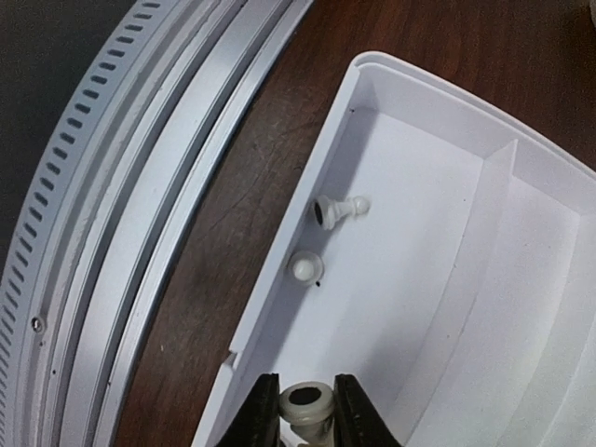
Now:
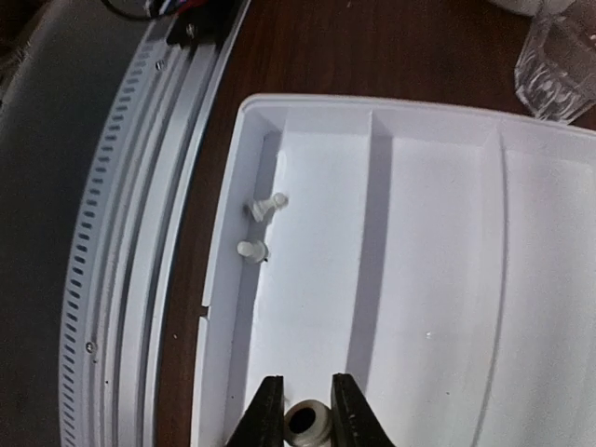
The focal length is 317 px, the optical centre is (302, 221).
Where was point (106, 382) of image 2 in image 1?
[53, 372]
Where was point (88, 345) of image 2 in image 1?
[34, 320]
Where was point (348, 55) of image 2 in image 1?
[473, 47]
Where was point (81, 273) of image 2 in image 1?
[39, 218]
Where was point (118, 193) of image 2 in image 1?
[113, 122]
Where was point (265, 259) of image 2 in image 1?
[318, 283]
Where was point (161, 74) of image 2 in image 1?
out of view
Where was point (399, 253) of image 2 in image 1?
[480, 316]
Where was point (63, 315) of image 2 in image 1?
[7, 269]
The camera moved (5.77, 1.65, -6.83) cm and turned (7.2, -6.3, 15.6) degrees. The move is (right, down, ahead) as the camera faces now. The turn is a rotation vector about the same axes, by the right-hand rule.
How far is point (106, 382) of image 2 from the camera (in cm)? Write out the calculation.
Match in image 1: (53, 372)
Lens distortion: too large to triangulate
Depth ≈ 21.5 cm
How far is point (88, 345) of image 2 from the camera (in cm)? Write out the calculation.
Match in image 1: (34, 320)
Lens distortion: too large to triangulate
Depth ≈ 22.1 cm
